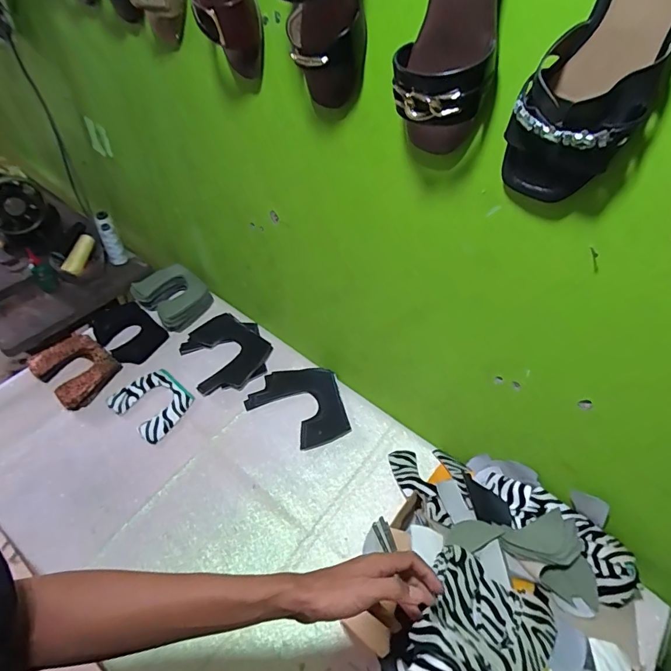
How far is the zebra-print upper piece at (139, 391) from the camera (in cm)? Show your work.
Edge pixels: (121, 388), (169, 431)
Physical span ≈ 13.4 cm
Span in the image = √((169 - 121)² + (431 - 388)²) = 64 px
Focal length ≈ 430 px
Distance from the camera = focal length × physical span / span in the image = 430 × 13.4 / 64 = 90.0 cm
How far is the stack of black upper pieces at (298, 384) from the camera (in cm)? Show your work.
Edge pixels: (246, 409), (345, 409)
Physical span ≈ 20.6 cm
Span in the image = 345 - 246 = 99 px
Distance from the camera = focal length × physical span / span in the image = 430 × 20.6 / 99 = 89.5 cm
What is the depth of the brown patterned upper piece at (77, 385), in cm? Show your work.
Edge pixels: (43, 350), (92, 400)
Physical span ≈ 14.8 cm
Span in the image = √((92 - 43)² + (400 - 350)²) = 70 px
Distance from the camera = focal length × physical span / span in the image = 430 × 14.8 / 70 = 90.9 cm
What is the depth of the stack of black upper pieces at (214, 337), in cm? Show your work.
Edge pixels: (197, 389), (270, 343)
Physical span ≈ 19.3 cm
Span in the image = √((270 - 197)² + (389 - 343)²) = 86 px
Distance from the camera = focal length × physical span / span in the image = 430 × 19.3 / 86 = 96.5 cm
